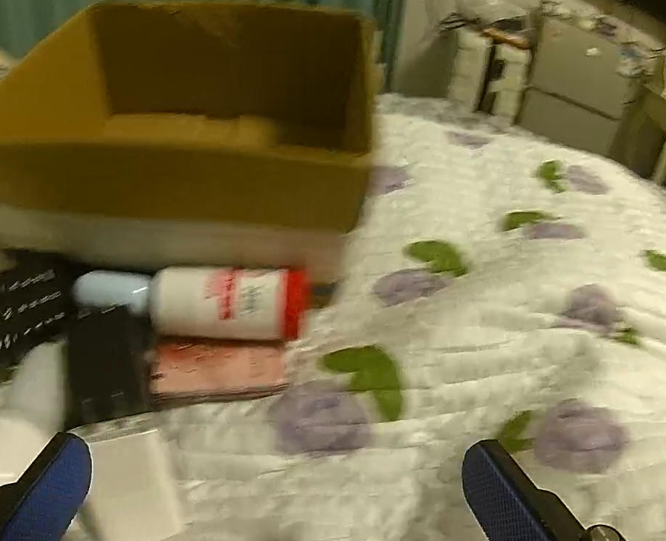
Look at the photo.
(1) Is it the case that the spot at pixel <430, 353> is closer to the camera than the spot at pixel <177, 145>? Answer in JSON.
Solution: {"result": false}
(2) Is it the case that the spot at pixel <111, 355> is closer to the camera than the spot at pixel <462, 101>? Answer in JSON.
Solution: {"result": true}
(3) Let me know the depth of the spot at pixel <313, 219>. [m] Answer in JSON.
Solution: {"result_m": 0.193}
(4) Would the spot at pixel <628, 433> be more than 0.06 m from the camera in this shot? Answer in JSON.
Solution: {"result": true}
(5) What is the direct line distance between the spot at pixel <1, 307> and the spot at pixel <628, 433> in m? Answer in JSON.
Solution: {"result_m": 0.274}
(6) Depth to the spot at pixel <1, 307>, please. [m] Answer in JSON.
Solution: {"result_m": 0.161}
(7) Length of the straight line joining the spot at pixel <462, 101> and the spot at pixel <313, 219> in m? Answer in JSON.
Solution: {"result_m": 1.529}
